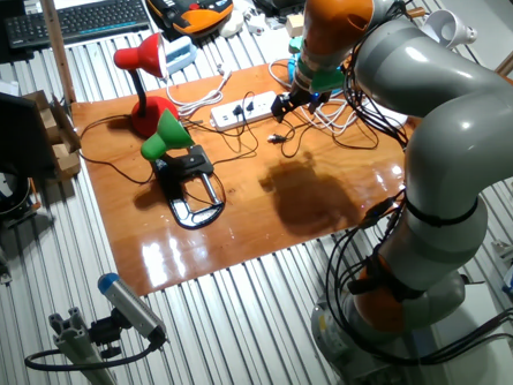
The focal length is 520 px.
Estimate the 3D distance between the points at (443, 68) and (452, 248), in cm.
28.1
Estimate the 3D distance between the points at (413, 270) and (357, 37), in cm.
44.0
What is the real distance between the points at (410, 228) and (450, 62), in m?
0.269
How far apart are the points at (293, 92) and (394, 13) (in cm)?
31.2
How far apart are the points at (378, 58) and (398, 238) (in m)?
0.306
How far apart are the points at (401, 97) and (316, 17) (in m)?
0.248
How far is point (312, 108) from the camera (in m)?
1.323
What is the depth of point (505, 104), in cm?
70.8
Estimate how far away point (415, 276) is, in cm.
88.3
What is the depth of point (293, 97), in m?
1.230
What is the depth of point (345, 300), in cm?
101.2
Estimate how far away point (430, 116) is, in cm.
73.0
